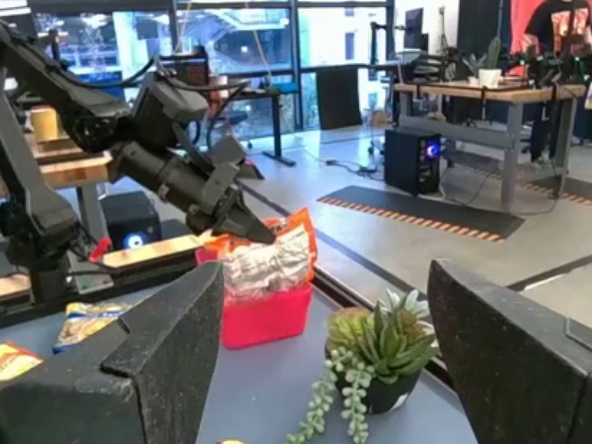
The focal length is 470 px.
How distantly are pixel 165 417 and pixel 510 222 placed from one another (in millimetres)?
2888

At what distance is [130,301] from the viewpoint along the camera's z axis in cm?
63.4

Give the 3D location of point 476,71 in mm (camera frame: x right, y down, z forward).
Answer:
(922, -774, 2413)

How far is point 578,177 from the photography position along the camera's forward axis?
11.282ft

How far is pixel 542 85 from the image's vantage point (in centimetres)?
243.0

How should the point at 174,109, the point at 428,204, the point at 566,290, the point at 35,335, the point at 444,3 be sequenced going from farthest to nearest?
the point at 444,3 → the point at 428,204 → the point at 566,290 → the point at 35,335 → the point at 174,109

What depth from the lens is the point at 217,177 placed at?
1.637 feet

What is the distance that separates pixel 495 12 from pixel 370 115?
3.449 feet

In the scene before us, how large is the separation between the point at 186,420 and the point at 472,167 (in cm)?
373.4

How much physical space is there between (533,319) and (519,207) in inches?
122.55

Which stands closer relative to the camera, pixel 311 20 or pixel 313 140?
pixel 311 20

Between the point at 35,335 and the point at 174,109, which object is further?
the point at 35,335

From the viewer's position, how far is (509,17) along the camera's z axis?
3.053 m

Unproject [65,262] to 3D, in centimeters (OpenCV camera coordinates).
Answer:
(-30.4, 5.3, 62.1)

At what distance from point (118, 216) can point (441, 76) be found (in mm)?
1887

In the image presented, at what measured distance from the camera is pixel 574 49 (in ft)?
9.316

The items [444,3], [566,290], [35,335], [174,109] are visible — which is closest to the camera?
[174,109]

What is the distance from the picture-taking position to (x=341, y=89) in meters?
3.252

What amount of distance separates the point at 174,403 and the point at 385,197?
2947 mm

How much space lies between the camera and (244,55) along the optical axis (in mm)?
2869

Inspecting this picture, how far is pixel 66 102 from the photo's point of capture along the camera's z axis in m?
0.508

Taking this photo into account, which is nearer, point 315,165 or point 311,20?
point 311,20

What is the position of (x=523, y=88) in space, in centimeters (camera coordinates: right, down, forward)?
(113.9, -67.0, 236.3)
